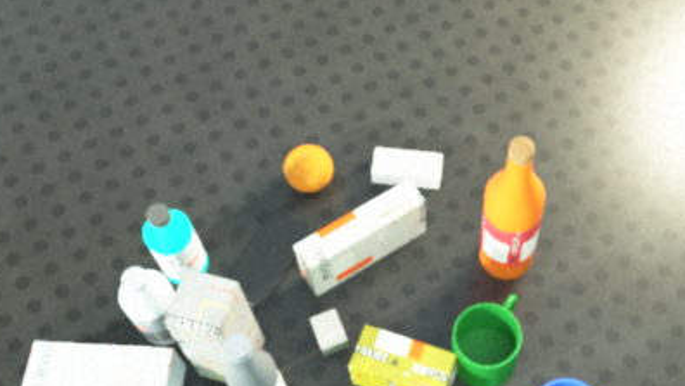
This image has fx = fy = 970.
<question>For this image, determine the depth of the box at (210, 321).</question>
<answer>1.16 m</answer>
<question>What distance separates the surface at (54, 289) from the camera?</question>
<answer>1.42 m</answer>
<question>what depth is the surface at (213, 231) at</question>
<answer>1.45 m</answer>
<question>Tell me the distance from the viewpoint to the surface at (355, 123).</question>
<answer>1.51 m</answer>
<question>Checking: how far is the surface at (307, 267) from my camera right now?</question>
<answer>1.31 m</answer>
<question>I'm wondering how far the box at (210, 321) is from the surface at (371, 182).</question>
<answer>0.40 m</answer>
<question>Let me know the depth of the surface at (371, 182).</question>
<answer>1.46 m</answer>
